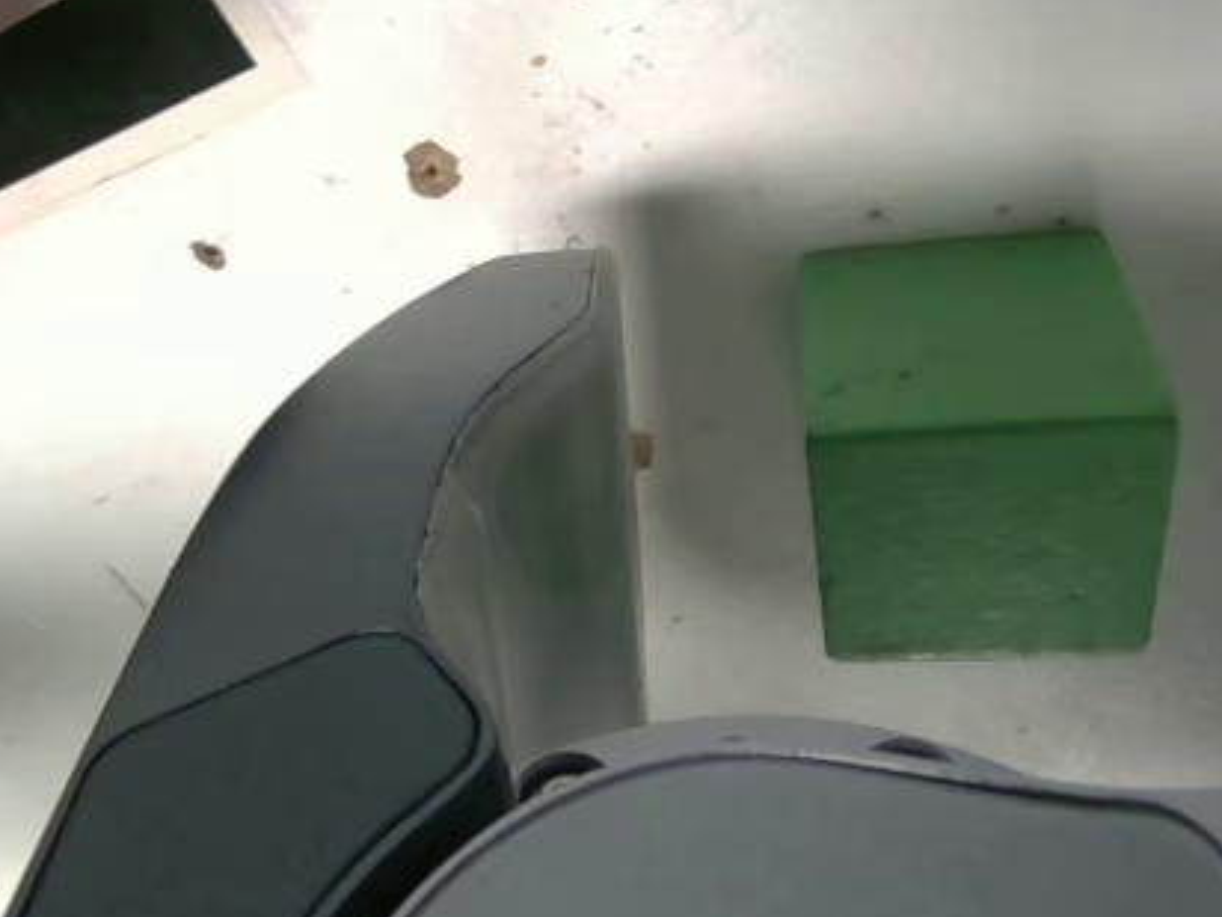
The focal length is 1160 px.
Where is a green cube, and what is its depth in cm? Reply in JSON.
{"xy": [992, 440], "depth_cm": 12.3}
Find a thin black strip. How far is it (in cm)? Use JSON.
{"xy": [134, 40], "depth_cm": 15.3}
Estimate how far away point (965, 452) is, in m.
0.124
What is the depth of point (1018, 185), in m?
0.152
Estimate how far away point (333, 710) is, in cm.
7.0
